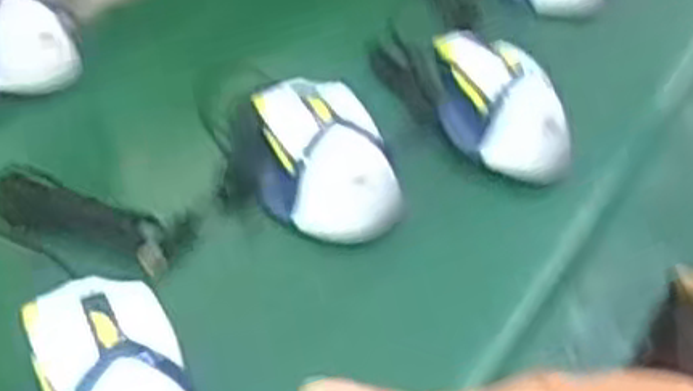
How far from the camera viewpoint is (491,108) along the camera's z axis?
691 mm

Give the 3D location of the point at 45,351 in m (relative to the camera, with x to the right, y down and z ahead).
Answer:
(-0.137, 0.072, 0.511)

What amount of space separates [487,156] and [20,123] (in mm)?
315

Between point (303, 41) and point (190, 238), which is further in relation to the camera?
point (303, 41)

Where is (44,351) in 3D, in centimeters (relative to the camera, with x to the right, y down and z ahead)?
(-13.8, 7.2, 51.2)

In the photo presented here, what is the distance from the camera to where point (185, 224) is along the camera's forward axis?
2.140 ft

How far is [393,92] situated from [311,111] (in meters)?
0.105

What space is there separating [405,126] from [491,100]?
0.069 meters

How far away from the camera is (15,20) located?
2.452ft

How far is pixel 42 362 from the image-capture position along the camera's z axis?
1.668ft

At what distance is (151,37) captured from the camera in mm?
805

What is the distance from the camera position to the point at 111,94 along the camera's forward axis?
76.9 centimetres

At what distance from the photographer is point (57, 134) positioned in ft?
2.447

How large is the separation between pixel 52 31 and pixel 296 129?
0.687 feet

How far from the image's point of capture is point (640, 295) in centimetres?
60.1

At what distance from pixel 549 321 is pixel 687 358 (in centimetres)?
13.9

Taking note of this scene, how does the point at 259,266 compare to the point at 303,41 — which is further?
the point at 303,41

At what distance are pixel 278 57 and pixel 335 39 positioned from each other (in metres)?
0.044

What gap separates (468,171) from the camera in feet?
2.347

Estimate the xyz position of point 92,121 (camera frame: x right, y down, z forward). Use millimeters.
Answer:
(-171, -50, 755)
